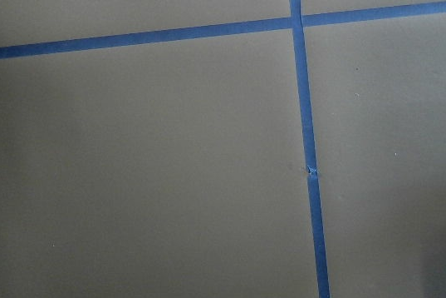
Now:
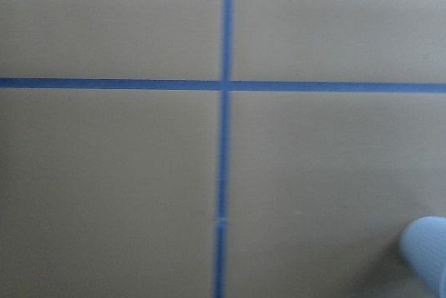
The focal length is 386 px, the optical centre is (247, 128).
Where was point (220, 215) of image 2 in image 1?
[311, 166]
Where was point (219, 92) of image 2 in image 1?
[291, 30]
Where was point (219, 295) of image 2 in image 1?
[321, 252]
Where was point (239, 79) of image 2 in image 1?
[312, 13]
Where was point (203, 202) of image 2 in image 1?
[291, 155]
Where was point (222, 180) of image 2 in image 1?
[307, 128]
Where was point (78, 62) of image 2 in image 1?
[130, 17]
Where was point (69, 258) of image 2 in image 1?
[154, 233]
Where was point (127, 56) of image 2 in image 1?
[183, 2]
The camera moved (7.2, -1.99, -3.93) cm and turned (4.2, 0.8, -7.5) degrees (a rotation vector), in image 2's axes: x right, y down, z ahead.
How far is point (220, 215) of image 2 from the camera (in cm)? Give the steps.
Match in image 1: (311, 166)
Lens distortion: small
Without the rotation = (311, 166) rotated by (-4.2, -0.8, 7.5) degrees = (299, 202)
Disparity in x = 299 - 220 = 79 px
Pixels from centre = 299 - 247 = 52 px
Depth = (focal length · move right - pixels from centre · move ahead) / disparity = (386 · 7.2 - 52 · (-3.93)) / 79 = (2779.2 - (-204.36)) / 79 = 2983.56 / 79 = 37.8 cm
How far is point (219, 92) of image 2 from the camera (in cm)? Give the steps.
Match in image 1: (291, 30)
Lens distortion: small
Without the rotation = (291, 30) rotated by (-4.2, -0.8, 7.5) degrees = (295, 66)
Disparity in x = 295 - 219 = 76 px
Pixels from centre = 295 - 247 = 48 px
Depth = (focal length · move right - pixels from centre · move ahead) / disparity = (386 · 7.2 - 48 · (-3.93)) / 76 = (2779.2 - (-188.64)) / 76 = 2967.84 / 76 = 39.1 cm
